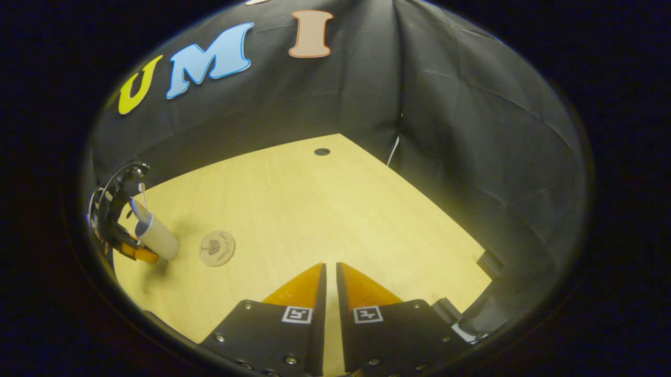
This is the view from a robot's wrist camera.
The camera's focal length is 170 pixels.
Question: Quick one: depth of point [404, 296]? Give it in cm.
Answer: 21.8 cm

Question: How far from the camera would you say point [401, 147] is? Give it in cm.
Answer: 71.1 cm

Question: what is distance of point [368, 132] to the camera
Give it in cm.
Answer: 68.0 cm

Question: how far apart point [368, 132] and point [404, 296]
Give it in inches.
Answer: 27.4 in

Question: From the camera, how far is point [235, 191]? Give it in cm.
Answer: 41.5 cm

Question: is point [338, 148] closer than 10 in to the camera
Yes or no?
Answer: no

